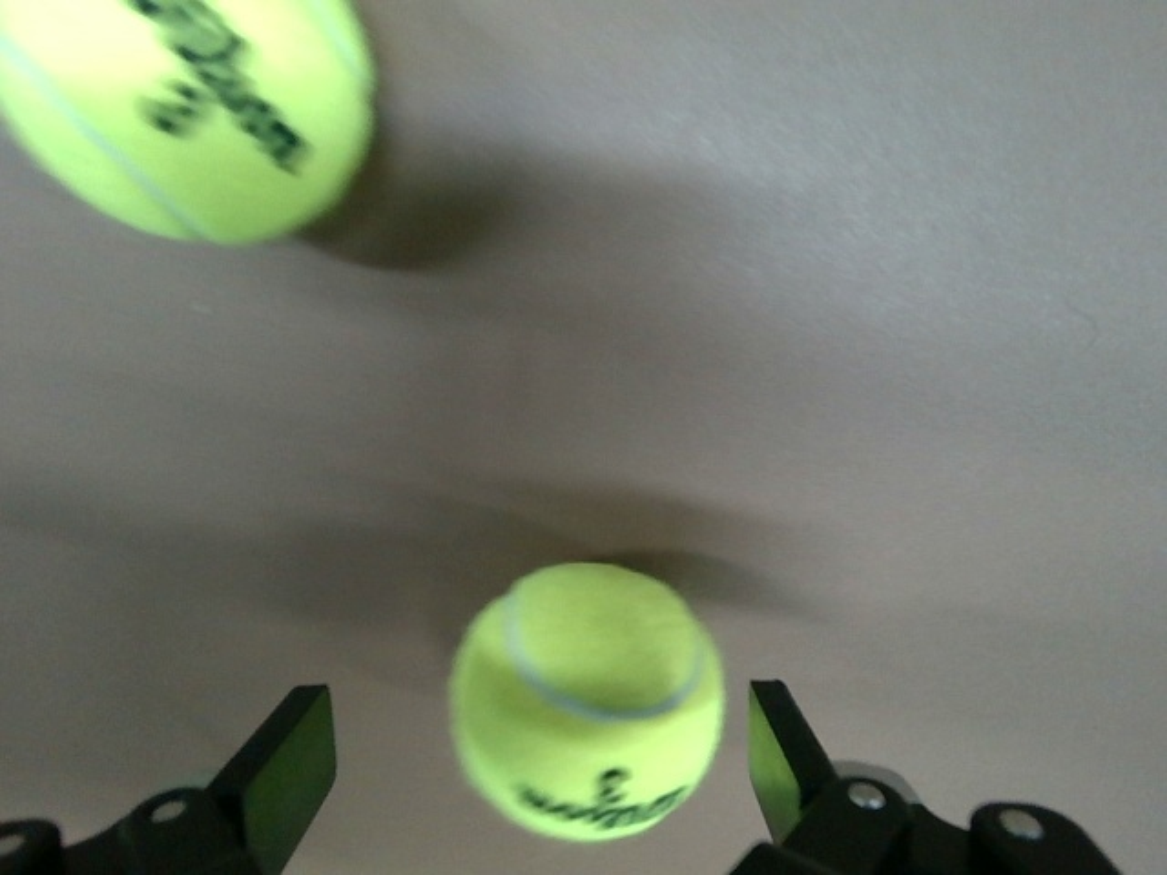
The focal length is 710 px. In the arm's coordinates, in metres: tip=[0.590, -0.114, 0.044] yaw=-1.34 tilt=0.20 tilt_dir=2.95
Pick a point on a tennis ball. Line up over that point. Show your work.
Tennis ball: pixel (588, 699)
Where the gripper would land: (541, 697)
Error right in the picture ≈ 0.012 m
Error up in the picture ≈ 0.006 m
Picture right, in the arm's axes = (cos(yaw), sin(yaw)) = (cos(-1.34), sin(-1.34)) = (0.229, -0.973)
Picture up, in the arm's axes = (-sin(yaw), cos(yaw)) = (0.973, 0.229)
Move = error right · picture right + error up · picture up = 0.012 · (0.229, -0.973) + 0.006 · (0.973, 0.229) = (0.009, -0.010) m
Goal = tip + move = (0.590, -0.114) + (0.009, -0.010) = (0.599, -0.124) m
Length of the move = √(0.009² + (-0.010)²) = 0.013 m
Lined up before moving (within 0.02 m)? 0.013 < 0.02, so yes
